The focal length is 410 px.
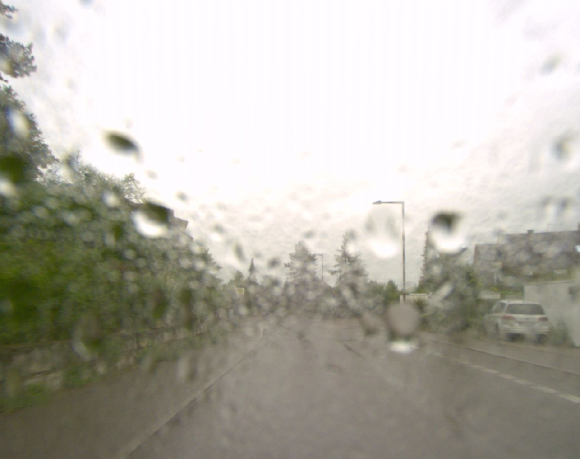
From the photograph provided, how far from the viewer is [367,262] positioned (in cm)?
6282

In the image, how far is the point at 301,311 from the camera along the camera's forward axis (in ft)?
212

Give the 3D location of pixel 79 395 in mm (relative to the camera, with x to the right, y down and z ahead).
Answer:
(-4092, 3181, 7546)

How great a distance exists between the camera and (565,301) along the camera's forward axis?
49.1ft

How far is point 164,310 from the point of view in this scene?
13780 mm

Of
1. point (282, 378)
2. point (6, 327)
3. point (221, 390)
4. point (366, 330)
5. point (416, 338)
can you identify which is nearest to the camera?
point (6, 327)

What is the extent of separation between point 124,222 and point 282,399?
782 inches

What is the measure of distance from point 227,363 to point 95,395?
5.05 m

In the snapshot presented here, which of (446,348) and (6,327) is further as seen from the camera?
(446,348)

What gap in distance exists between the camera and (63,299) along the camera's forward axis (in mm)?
7697

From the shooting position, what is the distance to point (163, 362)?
1209 centimetres

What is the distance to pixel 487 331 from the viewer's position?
17.4 m

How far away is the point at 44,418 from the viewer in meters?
6.02

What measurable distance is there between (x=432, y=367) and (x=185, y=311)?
954 cm

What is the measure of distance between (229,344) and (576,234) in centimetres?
4841

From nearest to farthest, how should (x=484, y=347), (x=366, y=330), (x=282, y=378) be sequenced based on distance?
(x=282, y=378) → (x=484, y=347) → (x=366, y=330)

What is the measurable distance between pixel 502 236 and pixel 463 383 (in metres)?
49.8

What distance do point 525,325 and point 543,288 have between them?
361 cm

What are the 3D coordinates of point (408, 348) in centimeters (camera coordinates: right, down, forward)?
(446, 441, 1480)

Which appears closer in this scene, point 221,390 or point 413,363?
point 221,390

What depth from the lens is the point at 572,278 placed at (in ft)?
56.8

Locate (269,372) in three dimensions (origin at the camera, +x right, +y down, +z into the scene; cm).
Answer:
(-56, 385, 1064)

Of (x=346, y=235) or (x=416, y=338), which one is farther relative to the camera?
(x=346, y=235)
